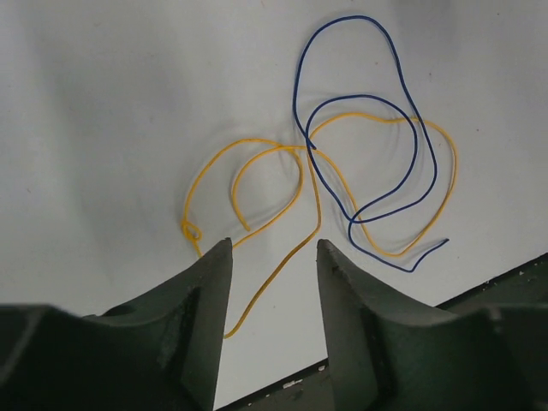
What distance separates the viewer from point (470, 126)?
10.55 inches

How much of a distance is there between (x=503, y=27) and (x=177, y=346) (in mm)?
328

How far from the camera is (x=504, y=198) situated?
0.963 feet

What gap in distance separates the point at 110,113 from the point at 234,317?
14.6cm

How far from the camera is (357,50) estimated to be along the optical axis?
0.738 ft

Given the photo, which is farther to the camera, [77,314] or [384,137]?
[384,137]

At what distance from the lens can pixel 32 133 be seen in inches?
6.74

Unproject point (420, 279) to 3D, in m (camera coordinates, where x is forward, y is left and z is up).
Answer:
(0.275, -0.119, -0.059)

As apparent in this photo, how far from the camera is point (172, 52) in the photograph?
7.38 inches

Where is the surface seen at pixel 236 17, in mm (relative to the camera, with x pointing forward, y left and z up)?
(196, 24, 113)

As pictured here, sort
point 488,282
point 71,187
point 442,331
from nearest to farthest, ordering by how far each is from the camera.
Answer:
point 442,331, point 71,187, point 488,282

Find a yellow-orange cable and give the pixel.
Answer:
[285,146]

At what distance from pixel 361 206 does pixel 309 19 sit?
13.0cm

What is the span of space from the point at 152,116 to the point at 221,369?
0.556 feet

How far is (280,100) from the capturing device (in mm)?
213

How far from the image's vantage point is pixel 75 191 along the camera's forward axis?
182mm

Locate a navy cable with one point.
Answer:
[402, 111]

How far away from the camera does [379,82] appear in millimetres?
234
